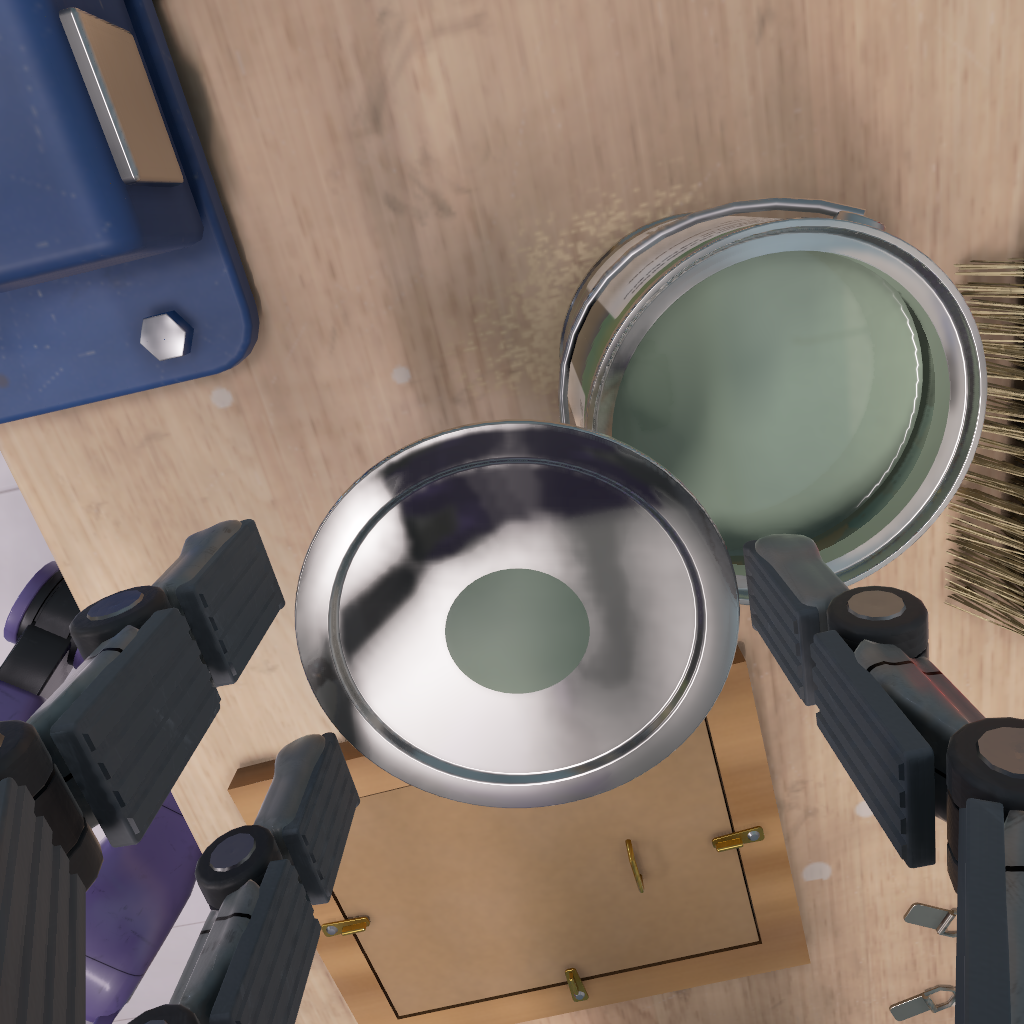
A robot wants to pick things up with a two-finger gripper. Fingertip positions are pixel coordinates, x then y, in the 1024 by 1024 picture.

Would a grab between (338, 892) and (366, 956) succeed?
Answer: Yes

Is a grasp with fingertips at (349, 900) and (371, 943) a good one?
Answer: Yes

